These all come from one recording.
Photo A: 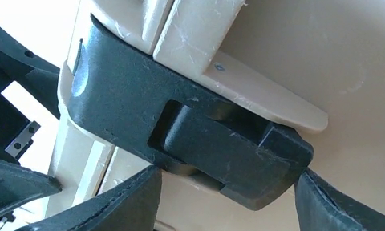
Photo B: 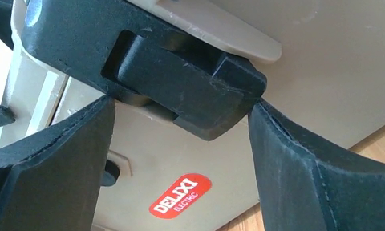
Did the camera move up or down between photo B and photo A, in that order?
Up.
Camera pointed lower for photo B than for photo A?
Yes.
